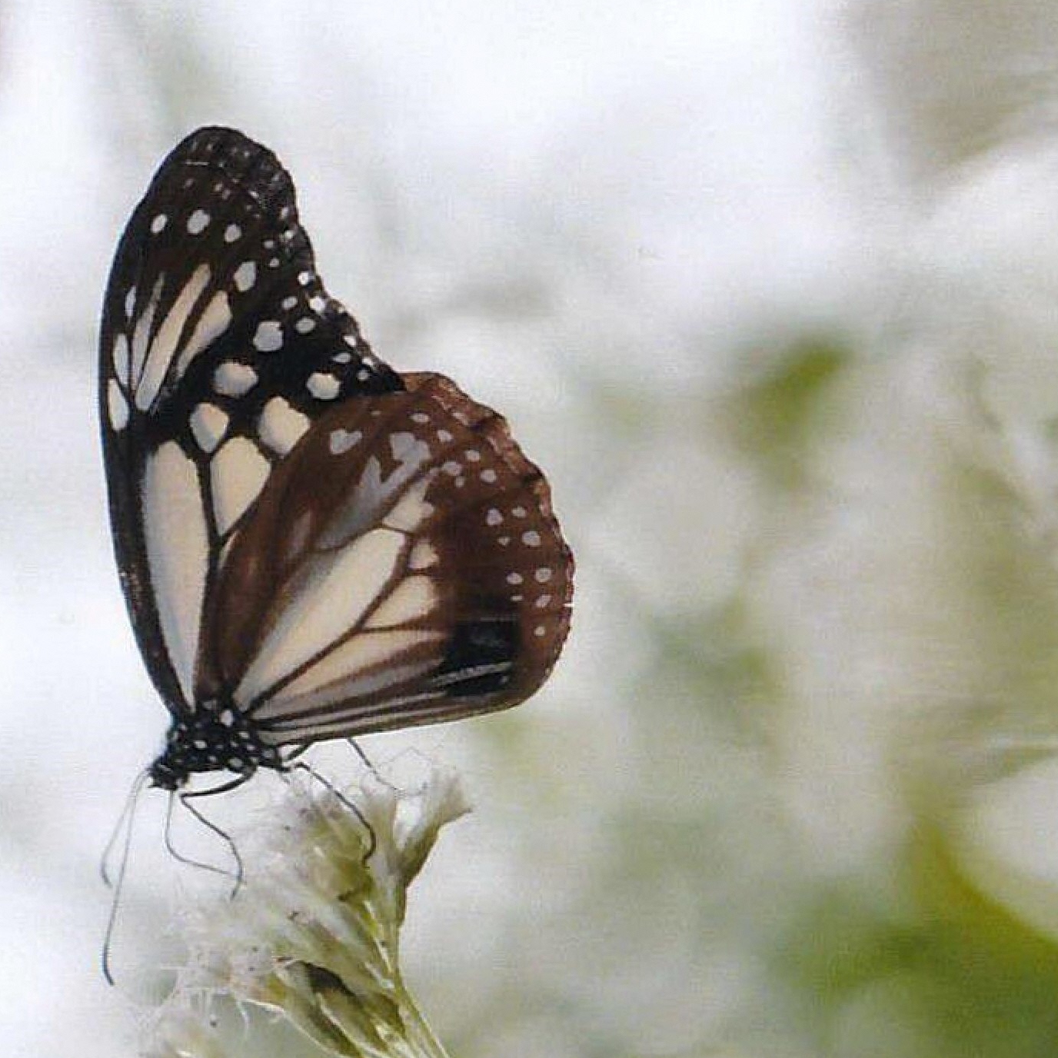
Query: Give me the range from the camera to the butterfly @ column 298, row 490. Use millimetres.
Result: Roughly 279 mm from the viewpoint.
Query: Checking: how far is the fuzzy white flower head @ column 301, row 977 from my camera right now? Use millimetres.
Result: Close to 249 mm.
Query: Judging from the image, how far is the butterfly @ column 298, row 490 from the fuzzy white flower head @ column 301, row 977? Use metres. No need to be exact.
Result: I get 0.05 m.
